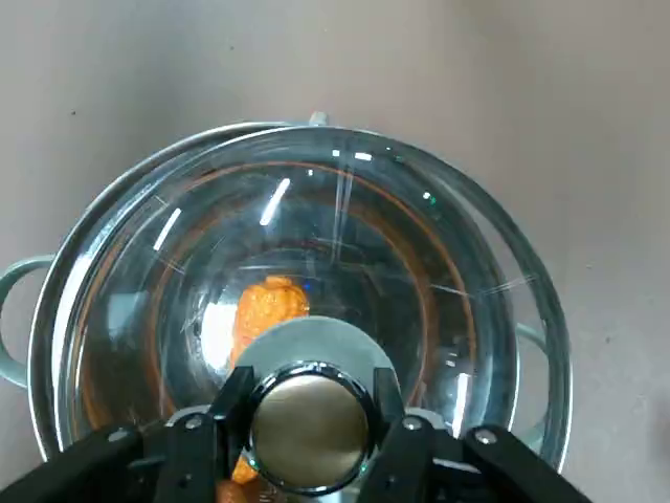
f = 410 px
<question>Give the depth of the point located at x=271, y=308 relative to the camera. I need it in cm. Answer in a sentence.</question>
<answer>The scene depth at the point located at x=271, y=308 is 23.1 cm.</answer>
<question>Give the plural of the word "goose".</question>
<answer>Geese</answer>
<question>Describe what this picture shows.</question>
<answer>A black gripper is at the round knob of a clear glass lid over a metal pot with side handles, and something orange is visible through the glass.</answer>
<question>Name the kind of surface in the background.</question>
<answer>A plain, greyish-beige surface</answer>
